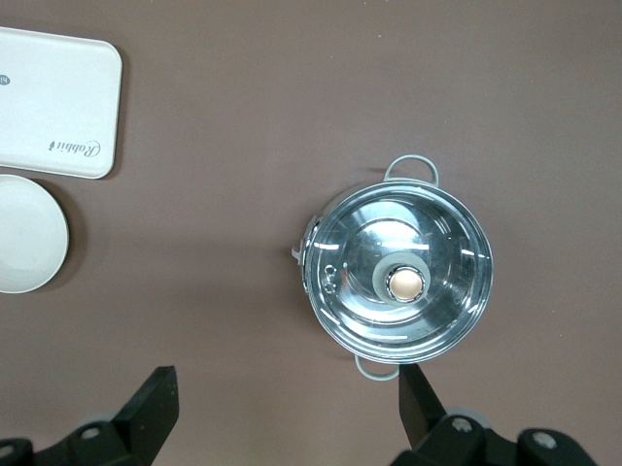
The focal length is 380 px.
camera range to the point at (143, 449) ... 11.8 cm
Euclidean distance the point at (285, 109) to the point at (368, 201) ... 22.4 cm
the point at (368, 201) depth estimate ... 49.4 cm
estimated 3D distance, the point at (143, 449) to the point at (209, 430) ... 62.3 cm
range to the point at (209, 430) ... 66.0 cm
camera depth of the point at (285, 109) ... 60.1 cm
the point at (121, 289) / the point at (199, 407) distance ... 24.6 cm
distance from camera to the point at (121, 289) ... 64.4 cm
